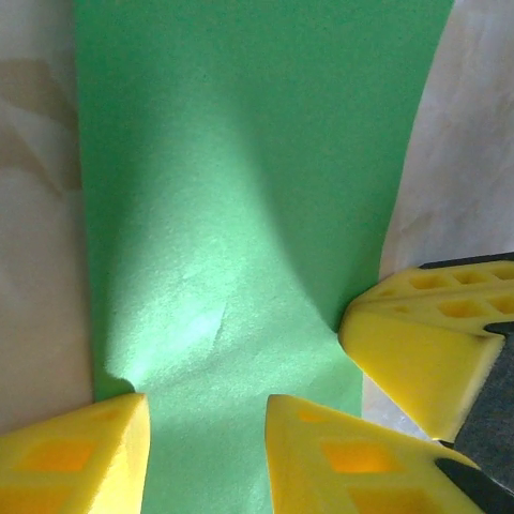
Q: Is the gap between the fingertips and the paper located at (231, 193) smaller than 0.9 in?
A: No
